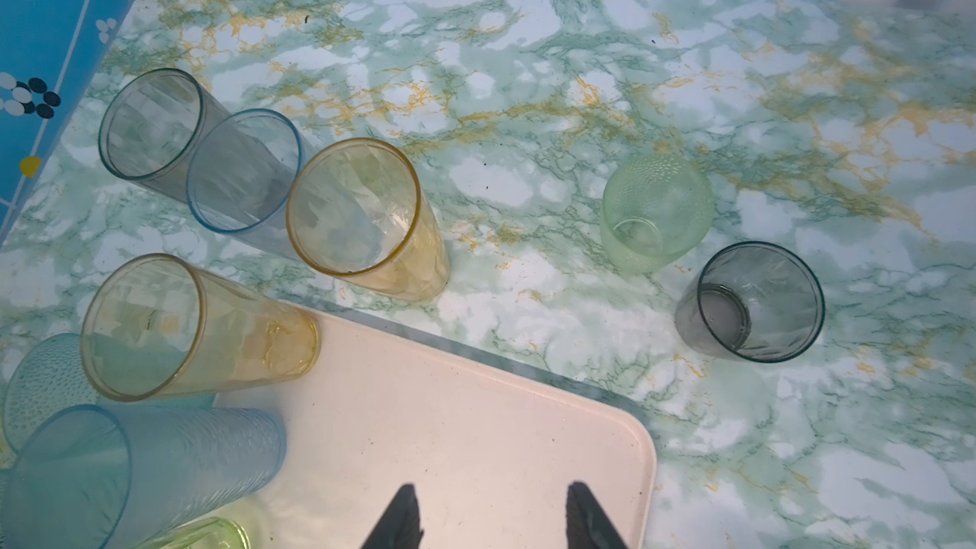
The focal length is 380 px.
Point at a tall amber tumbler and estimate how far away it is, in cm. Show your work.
Pixel: (230, 345)
Edge pixels: (191, 265), (205, 392)
Size in the image = √((205 − 191)² + (392 − 265)²) = 128 px
Real size ≈ 7.5 cm
Distance from the camera = focal length × real size ÷ size in the image = 380 × 7.5 ÷ 128 = 22.3 cm
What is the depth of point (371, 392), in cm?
34.1
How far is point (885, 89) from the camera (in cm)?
34.3
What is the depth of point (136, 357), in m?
0.250
